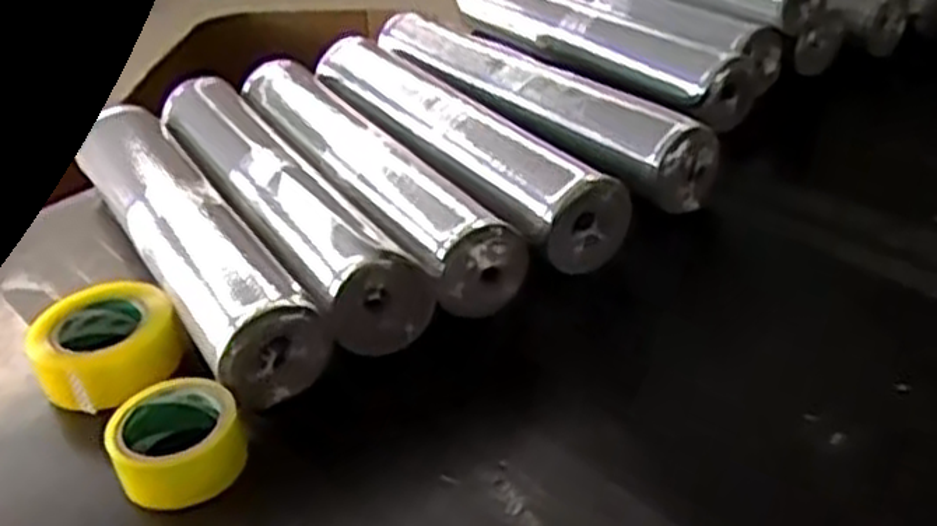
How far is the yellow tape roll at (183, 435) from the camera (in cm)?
77.0
